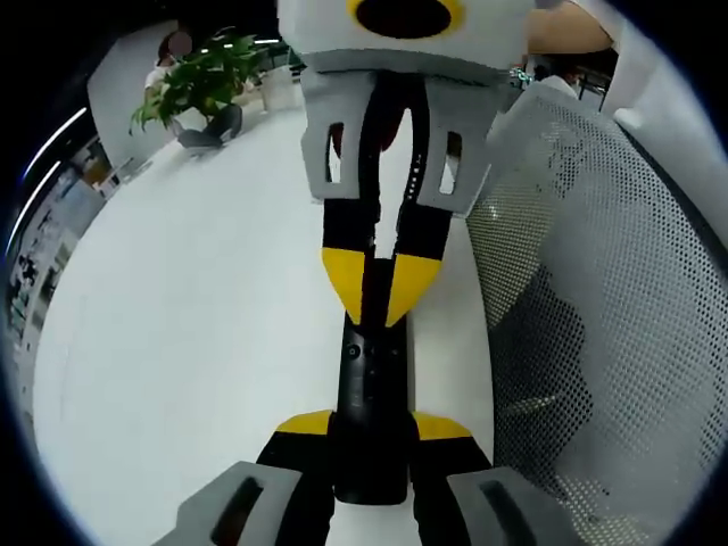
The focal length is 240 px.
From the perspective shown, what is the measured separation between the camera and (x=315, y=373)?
0.145m

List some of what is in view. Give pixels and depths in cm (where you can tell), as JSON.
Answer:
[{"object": "white table", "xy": [193, 330], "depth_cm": 15.8}, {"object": "black remote control", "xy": [371, 370], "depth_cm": 13.6}, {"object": "potted plant", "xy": [199, 79]}]

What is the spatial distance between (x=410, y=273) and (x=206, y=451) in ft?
0.594

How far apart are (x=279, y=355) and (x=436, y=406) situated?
107mm

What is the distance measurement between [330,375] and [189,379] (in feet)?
0.386

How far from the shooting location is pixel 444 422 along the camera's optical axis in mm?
89

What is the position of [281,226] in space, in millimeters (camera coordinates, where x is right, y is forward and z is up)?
(-93, 217, 64)

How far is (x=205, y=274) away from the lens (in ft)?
0.618

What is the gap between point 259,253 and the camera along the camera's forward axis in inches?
7.85

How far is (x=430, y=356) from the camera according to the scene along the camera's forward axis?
0.150m

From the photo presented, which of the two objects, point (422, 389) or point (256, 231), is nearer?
point (422, 389)

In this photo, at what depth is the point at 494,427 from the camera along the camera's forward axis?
123 millimetres

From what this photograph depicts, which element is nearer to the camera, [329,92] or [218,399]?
[329,92]

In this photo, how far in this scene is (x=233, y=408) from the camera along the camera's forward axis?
129 millimetres

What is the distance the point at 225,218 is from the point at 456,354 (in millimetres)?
273

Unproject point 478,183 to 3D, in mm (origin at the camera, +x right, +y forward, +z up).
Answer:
(45, 93, 48)

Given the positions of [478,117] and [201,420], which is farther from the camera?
[201,420]

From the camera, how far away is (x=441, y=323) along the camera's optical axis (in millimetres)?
162
